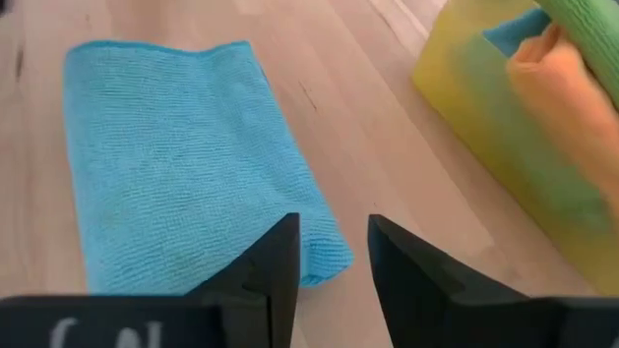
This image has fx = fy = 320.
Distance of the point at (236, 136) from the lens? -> 17.2 centimeters.
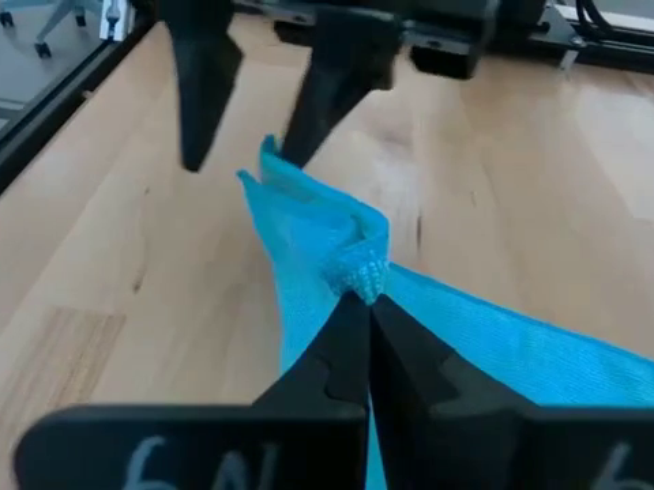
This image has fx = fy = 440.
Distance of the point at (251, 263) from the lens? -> 22.3 centimeters.
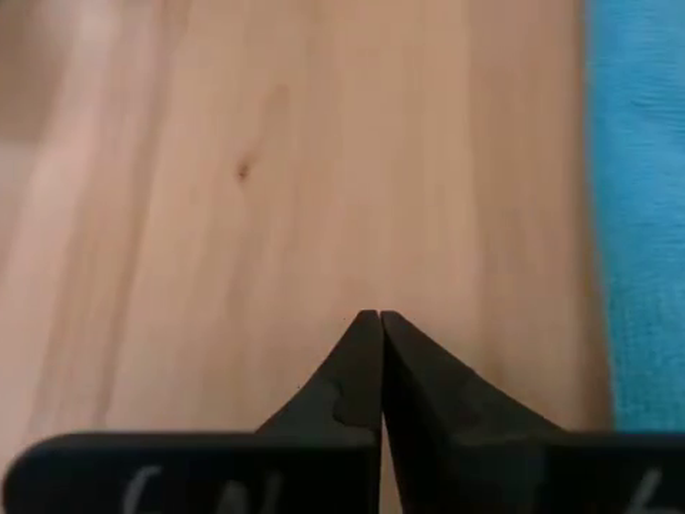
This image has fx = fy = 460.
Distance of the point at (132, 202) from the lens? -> 14.2 centimeters.
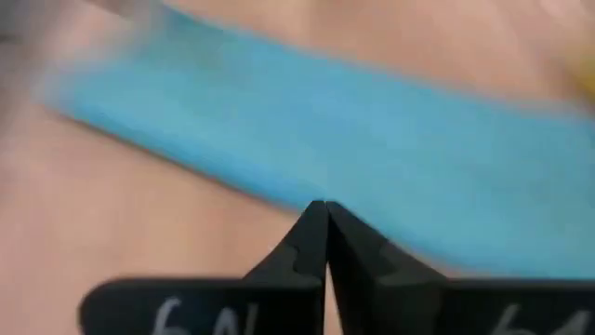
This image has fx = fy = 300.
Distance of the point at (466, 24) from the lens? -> 29.6 centimeters.
